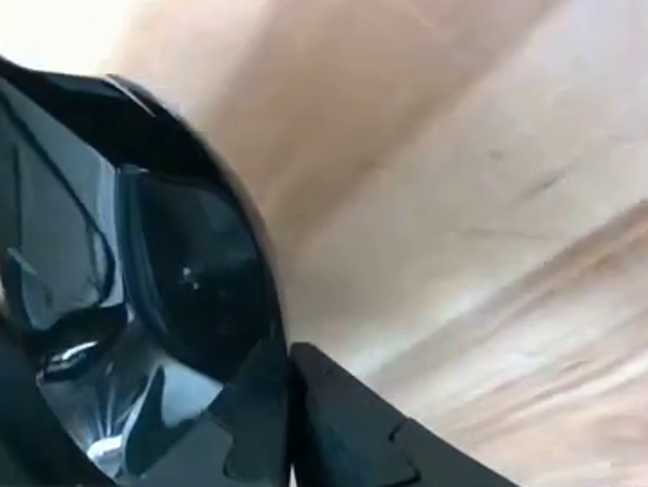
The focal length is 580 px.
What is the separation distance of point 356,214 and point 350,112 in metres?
0.021

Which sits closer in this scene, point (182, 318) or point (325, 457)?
point (325, 457)

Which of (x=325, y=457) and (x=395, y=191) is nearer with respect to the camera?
(x=325, y=457)

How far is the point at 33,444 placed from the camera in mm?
187

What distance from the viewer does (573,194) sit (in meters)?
0.106

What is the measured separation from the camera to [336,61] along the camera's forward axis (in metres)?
0.115

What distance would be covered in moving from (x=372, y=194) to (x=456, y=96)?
0.082ft

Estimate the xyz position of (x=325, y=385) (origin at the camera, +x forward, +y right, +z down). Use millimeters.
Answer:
(85, 0, 21)

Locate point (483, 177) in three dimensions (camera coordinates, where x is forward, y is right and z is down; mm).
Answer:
(111, 28, -12)

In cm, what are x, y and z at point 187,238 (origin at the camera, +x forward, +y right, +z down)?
(10.5, -2.5, -0.1)

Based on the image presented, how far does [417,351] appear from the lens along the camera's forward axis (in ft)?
0.429

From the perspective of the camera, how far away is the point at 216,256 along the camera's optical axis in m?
0.107

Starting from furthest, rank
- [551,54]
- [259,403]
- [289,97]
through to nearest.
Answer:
[289,97] > [551,54] > [259,403]

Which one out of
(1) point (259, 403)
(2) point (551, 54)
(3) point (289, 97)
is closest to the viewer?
(1) point (259, 403)

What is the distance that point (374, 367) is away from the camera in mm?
137

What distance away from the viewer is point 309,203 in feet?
0.423

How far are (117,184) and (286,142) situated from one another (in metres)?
0.039

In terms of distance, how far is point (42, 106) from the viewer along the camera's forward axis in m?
0.102

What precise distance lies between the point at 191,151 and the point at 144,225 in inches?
0.64

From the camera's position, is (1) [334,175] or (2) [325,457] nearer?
(2) [325,457]

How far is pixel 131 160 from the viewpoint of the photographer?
0.102 metres

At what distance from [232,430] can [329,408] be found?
15mm

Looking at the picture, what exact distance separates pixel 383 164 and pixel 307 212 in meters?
0.021
